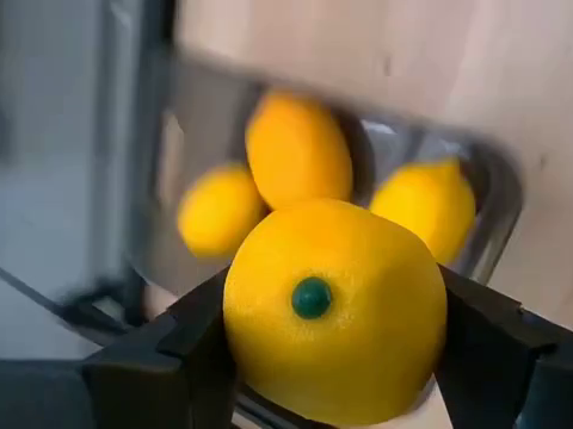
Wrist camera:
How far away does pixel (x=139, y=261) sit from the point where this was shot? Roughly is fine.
Approximately 14 in.
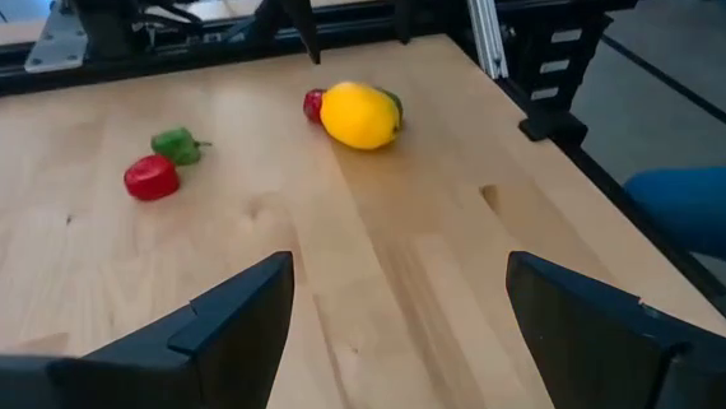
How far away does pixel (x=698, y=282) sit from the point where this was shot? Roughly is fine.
Approximately 10 in.
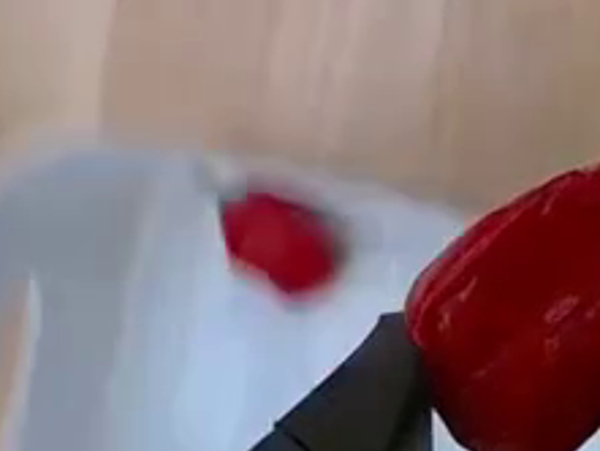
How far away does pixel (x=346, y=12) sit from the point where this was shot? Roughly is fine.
Approximately 10 in.
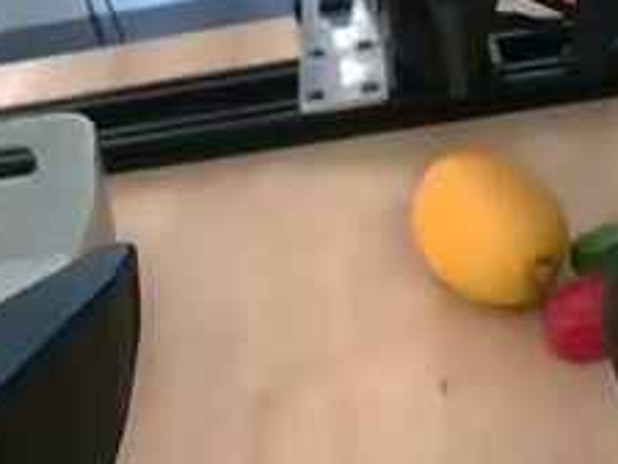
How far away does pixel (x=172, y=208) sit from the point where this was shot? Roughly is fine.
Approximately 19 in.
